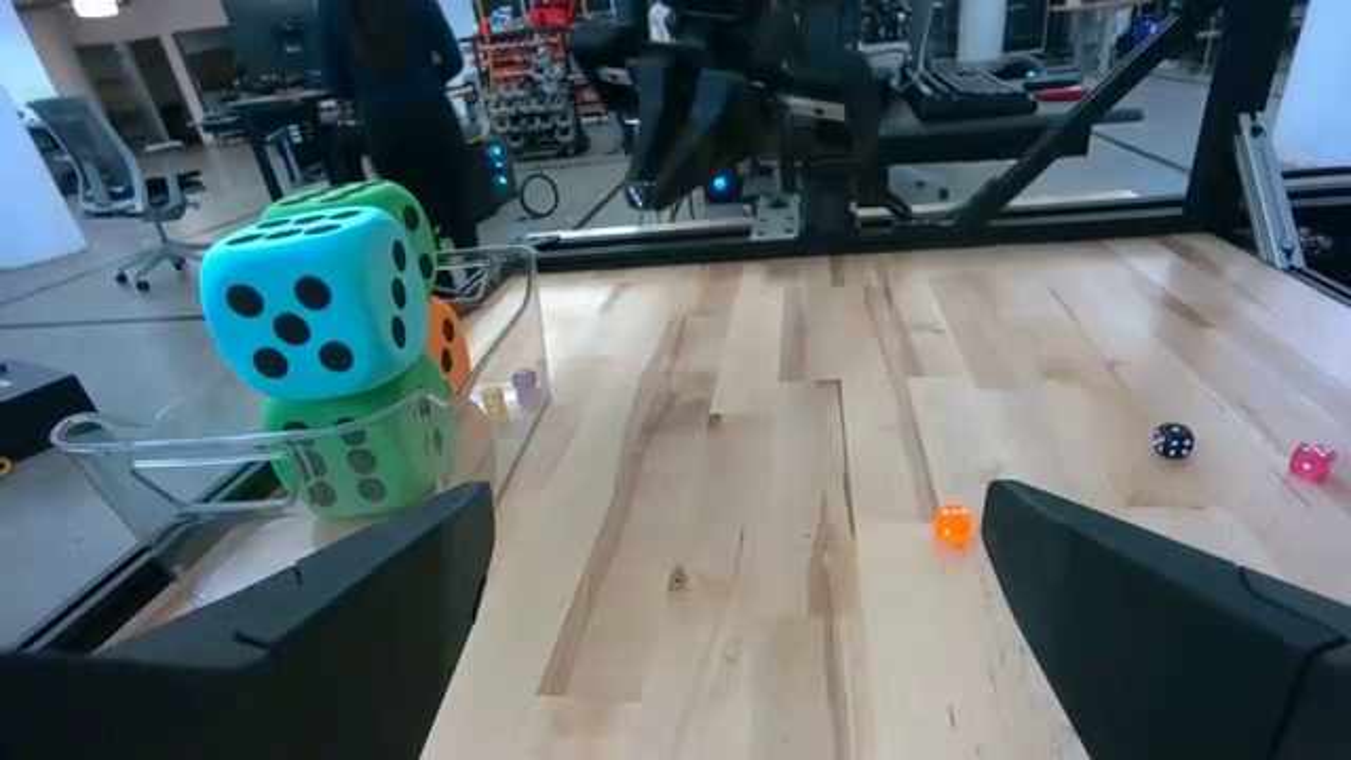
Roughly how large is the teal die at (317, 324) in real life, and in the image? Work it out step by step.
Actual span: about 8.8 cm
Endpoints: (302, 218), (328, 398)
Apparent span = sqrt((328 - 302)^2 + (398 - 218)^2) = 182 px
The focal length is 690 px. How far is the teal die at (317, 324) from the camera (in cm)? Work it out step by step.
Depth = focal length * actual span / apparent span = 690 * 8.8 / 182 = 33.4 cm
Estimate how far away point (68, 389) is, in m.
2.570
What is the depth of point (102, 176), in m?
3.834
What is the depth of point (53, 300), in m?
4.113
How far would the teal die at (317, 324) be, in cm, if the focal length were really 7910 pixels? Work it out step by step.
Depth = focal length * actual span / apparent span = 7910 * 8.8 / 182 = 382.5 cm
